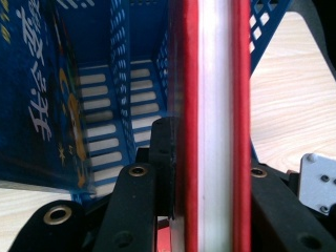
Taking depth into account, the blue book at pixel 22,95 and the spot at 135,86 are 30.6 centimeters apart.
Taking depth into account, the spot at 108,130 and the spot at 15,61 are 27.1 centimeters apart.
Taking depth into account, the spot at 257,86 and the spot at 117,31 are 32.6 centimeters apart.
Taking depth into account, the spot at 271,146 and the spot at 21,196 are 42.6 centimeters apart.
The blue book at pixel 22,95 sits 10.9 centimeters from the camera.
The z-distance from the camera to the spot at 108,130 is 37.4 centimeters.
The spot at 117,31 has a depth from the camera of 25.5 centimeters.
